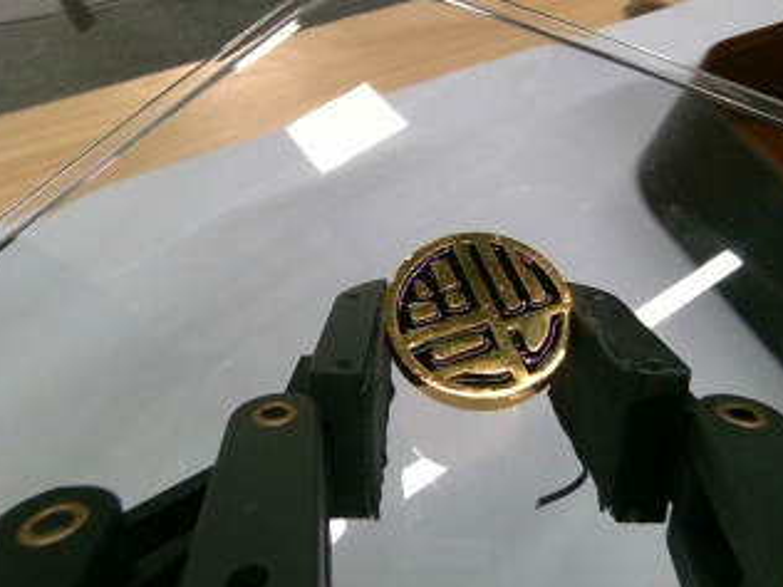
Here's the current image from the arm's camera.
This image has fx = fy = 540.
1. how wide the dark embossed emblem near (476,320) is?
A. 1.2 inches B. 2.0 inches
A. 1.2 inches
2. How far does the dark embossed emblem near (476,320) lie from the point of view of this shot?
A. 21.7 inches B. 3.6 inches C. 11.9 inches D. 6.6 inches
B. 3.6 inches
